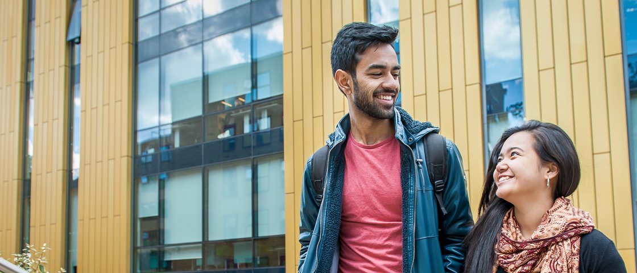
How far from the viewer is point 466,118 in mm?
10539

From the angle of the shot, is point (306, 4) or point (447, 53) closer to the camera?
point (447, 53)

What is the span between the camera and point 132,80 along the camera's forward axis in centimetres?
1619

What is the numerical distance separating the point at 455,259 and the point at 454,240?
0.32ft

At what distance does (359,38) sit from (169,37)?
12.6 m

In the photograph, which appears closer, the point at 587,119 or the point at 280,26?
the point at 587,119

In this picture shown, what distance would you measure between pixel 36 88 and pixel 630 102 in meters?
14.1

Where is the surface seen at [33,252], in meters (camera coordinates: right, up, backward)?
(-6.94, -2.84, -17.67)

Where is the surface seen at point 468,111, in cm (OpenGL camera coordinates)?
(218, 37, -1052)

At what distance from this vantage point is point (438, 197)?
11.4ft

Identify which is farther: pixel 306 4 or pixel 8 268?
pixel 306 4

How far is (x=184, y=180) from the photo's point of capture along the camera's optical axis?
15000mm

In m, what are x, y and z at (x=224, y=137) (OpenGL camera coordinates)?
(-1.84, -0.03, -14.15)

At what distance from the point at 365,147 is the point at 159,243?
12.5 m

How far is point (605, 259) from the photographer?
292 centimetres

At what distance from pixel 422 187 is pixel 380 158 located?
0.30 m

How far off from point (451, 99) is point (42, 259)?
931 cm

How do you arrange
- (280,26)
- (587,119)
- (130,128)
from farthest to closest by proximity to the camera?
(130,128), (280,26), (587,119)

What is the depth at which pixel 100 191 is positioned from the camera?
1620 cm

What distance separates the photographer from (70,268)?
56.0 ft

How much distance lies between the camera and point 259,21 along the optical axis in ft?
45.6

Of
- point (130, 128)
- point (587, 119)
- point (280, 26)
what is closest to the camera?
point (587, 119)

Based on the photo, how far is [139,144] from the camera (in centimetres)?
1591
